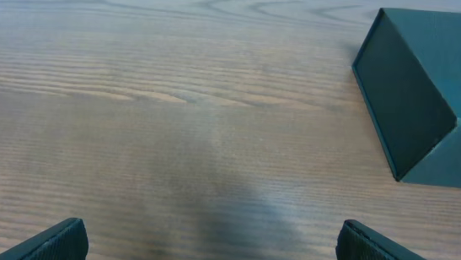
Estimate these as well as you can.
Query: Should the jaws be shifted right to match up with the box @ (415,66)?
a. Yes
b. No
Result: a. Yes
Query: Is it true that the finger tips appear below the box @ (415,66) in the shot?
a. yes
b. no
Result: a. yes
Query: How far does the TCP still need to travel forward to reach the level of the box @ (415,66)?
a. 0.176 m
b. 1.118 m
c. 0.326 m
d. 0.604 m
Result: a. 0.176 m
